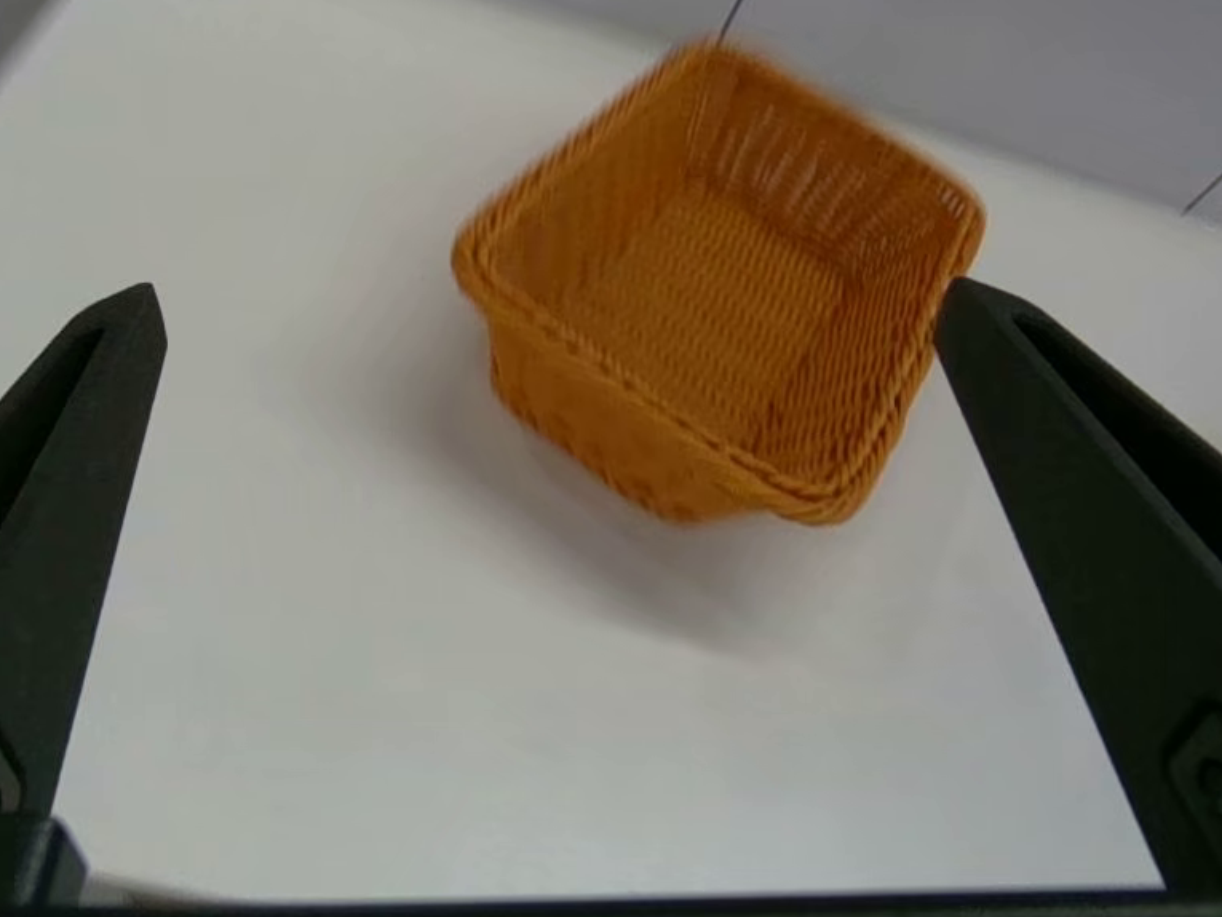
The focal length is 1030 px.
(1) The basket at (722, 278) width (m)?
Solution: 0.201 m
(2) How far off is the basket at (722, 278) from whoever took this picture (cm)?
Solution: 59.8 cm
